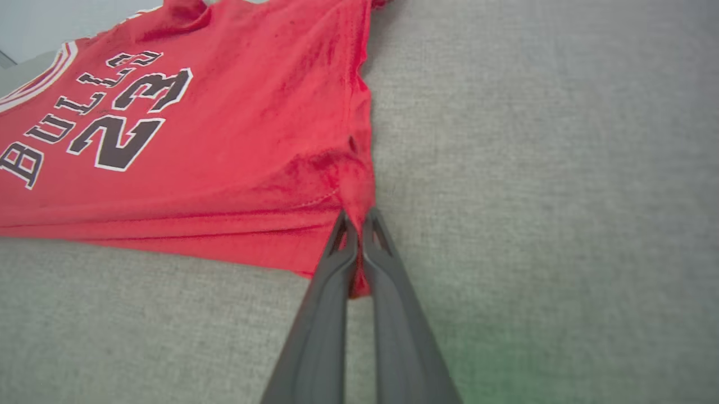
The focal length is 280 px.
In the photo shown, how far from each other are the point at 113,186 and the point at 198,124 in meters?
0.061

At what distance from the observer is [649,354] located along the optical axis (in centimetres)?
8.4

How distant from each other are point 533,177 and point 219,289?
141 mm

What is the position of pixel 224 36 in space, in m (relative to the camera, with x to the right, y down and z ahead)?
(-0.108, -0.131, 0.217)

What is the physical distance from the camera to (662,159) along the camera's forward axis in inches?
4.52

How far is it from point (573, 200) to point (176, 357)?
170 millimetres

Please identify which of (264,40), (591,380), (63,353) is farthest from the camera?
(264,40)

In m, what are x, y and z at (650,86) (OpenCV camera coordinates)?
(0.155, -0.059, 0.136)

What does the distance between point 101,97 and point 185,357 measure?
0.221 meters

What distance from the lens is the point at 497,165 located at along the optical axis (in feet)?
0.401

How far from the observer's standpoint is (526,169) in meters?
0.120

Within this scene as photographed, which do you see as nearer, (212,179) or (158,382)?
(158,382)

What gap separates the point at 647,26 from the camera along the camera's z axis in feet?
0.535

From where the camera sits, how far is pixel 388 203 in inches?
4.69

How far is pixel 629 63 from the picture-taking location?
0.479 ft

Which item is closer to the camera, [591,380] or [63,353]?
[591,380]

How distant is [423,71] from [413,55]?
17mm

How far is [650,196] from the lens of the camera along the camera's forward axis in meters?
0.107

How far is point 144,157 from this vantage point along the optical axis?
0.541 ft

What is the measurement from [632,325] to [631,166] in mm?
68

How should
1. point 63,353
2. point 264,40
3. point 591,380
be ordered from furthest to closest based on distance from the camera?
point 264,40
point 63,353
point 591,380

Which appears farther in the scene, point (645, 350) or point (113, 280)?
point (113, 280)

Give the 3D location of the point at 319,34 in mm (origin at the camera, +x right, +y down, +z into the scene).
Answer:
(-27, -115, 189)
